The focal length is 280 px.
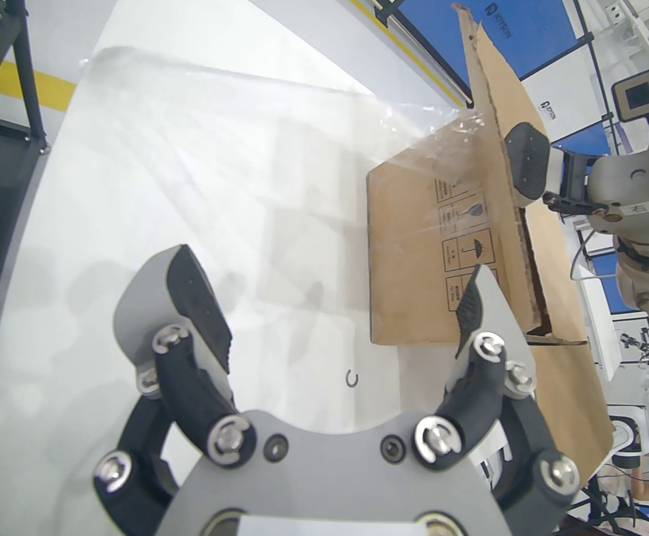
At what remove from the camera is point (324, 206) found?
331 millimetres

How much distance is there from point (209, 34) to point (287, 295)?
29.0cm

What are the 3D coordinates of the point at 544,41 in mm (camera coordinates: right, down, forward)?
(1939, -2008, 2110)

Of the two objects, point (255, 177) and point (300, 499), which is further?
point (255, 177)

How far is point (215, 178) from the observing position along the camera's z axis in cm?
25.5

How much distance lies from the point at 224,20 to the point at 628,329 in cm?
348.4

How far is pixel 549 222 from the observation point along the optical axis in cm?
41.1

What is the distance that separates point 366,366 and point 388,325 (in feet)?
0.179

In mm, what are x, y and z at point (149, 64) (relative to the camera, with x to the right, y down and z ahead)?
(-157, -182, 233)

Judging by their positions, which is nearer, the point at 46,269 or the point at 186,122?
the point at 46,269

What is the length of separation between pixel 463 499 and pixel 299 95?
398 mm

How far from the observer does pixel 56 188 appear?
0.597 ft

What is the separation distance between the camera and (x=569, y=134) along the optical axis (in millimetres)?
3180

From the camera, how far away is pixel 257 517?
0.051 m

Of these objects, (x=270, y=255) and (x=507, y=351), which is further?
(x=270, y=255)

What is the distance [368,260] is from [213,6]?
1.126 ft

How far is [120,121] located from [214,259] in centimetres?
13.2

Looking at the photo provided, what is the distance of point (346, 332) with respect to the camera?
31.5 centimetres

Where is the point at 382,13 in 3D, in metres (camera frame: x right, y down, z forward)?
(0.443, -1.969, 1.950)

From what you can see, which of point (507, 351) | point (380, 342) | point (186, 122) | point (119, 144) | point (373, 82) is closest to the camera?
point (507, 351)

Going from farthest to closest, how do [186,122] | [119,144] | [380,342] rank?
[380,342]
[186,122]
[119,144]

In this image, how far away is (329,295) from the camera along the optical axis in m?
0.310

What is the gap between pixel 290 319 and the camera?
27.5cm
